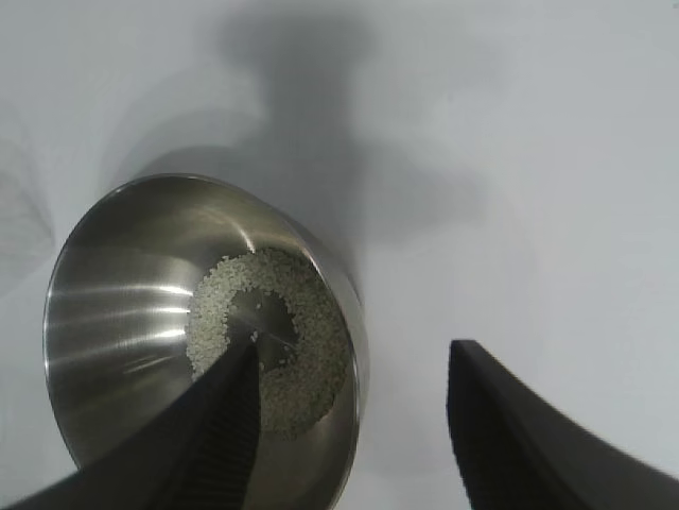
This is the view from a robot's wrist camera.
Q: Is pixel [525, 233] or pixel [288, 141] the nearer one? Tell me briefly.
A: Pixel [525, 233] is nearer the lens.
